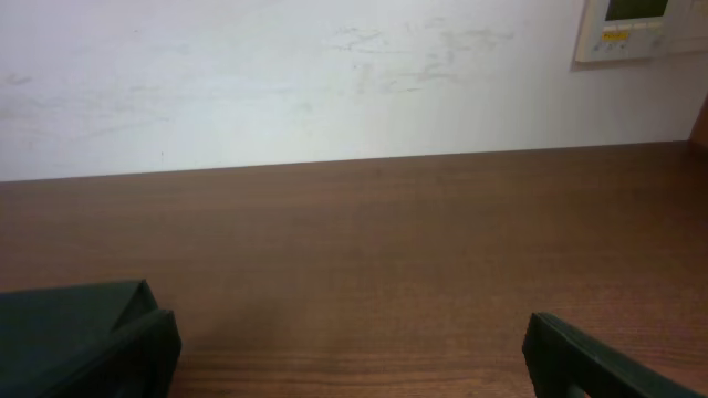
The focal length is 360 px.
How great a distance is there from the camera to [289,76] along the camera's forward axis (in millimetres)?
562

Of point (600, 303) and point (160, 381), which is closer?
point (160, 381)

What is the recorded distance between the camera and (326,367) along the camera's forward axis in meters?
0.279

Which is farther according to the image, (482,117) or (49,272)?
(482,117)

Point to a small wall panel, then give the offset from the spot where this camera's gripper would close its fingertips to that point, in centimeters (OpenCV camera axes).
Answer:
(642, 28), offset (41.5, -27.6, 41.2)

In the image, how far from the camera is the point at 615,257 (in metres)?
0.365

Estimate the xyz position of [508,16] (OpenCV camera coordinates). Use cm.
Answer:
(22.8, -26.3, 51.5)

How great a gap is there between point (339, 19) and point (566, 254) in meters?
0.429

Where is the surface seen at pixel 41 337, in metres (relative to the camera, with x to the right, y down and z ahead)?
(-0.189, 0.085, 0.217)

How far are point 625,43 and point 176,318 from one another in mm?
681

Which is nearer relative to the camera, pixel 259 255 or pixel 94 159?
pixel 259 255

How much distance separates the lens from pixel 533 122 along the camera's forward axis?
23.29 inches

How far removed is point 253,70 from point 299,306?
0.388 metres

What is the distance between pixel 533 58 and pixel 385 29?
0.230m

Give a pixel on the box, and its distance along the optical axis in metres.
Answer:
(61, 324), 0.226 metres

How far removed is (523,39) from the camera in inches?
20.84

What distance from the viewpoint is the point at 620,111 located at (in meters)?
0.578

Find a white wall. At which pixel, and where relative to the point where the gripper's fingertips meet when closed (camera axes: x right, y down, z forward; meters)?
(333, 77), offset (-0.027, -0.223, 0.468)

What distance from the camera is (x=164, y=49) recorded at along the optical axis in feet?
1.783

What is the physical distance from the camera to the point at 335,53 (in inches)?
21.47
